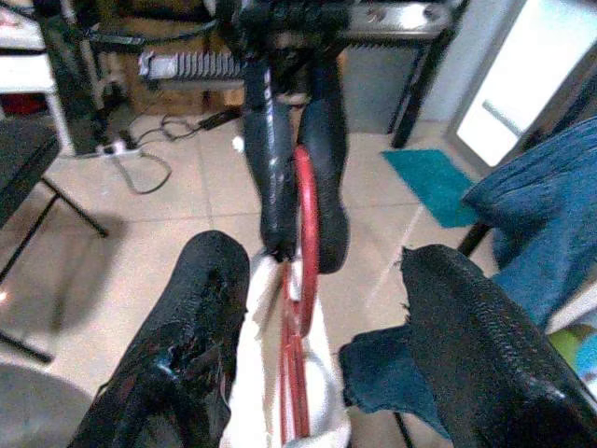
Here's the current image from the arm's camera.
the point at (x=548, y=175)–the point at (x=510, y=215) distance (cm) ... 4.8
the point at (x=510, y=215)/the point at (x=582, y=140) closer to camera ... point at (x=582, y=140)
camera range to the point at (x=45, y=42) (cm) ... 109.6
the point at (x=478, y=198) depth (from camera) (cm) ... 38.2
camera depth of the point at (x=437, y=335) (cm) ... 8.1
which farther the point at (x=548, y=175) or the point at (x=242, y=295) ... point at (x=548, y=175)
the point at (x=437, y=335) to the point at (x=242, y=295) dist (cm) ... 4.3
